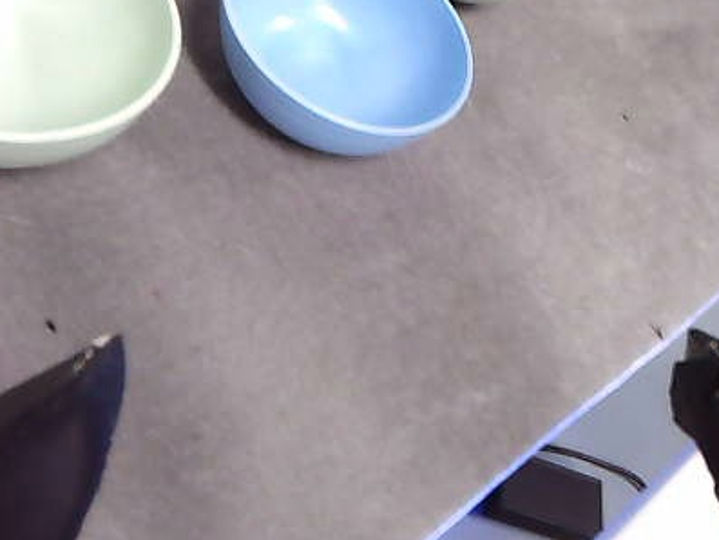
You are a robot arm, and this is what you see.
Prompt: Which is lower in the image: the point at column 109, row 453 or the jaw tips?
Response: the point at column 109, row 453

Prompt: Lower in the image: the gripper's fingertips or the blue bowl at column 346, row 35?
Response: the gripper's fingertips

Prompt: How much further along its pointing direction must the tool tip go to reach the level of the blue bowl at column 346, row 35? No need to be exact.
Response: about 0.37 meters

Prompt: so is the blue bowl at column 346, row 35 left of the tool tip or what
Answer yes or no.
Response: yes

